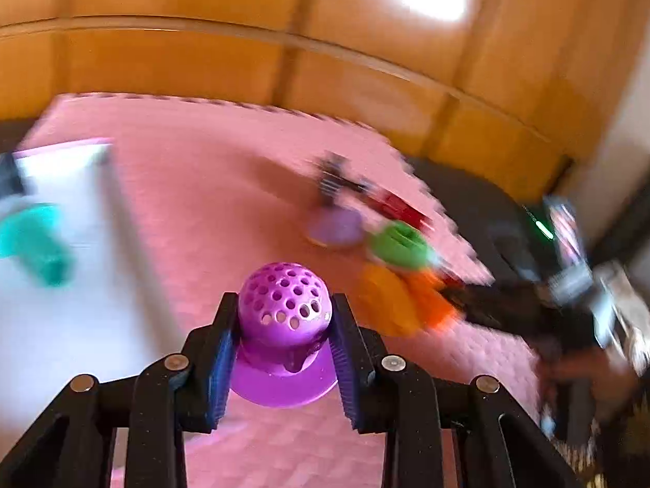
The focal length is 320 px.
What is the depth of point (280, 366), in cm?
10.5
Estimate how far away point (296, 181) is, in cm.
38.2
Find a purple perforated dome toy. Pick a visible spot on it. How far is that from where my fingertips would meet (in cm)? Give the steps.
Where the fingertips would meet: at (282, 300), depth ≈ 13.1 cm
Purple perforated dome toy: at (284, 364), depth ≈ 10.4 cm
Forward = object depth - fingertip depth = 10.4 - 13.1 = -2.7 cm
Right of the fingertips ≈ 0.0 cm
Down from the fingertips ≈ 1.7 cm
Distance = √(forward² + right² + down²) = √((-2.7)² + 0.0² + 1.7²) = 3.2 cm
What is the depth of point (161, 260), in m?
0.243
